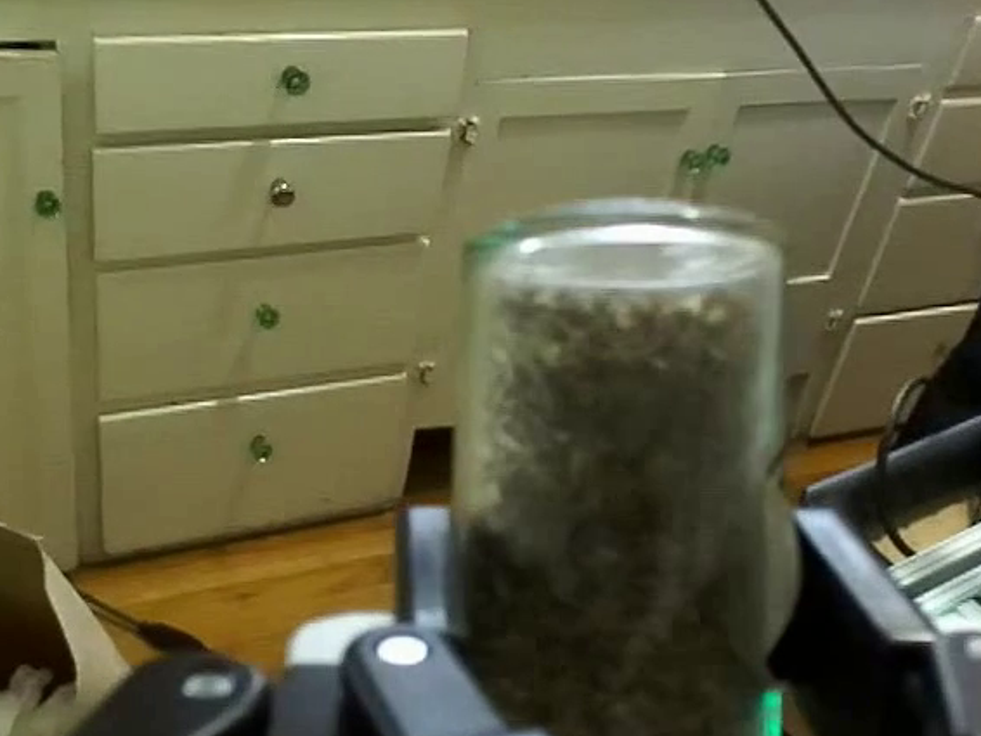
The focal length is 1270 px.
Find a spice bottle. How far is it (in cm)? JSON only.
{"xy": [623, 407], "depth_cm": 15.0}
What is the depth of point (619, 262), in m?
0.154
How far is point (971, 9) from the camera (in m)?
1.761
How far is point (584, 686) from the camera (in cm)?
15.2
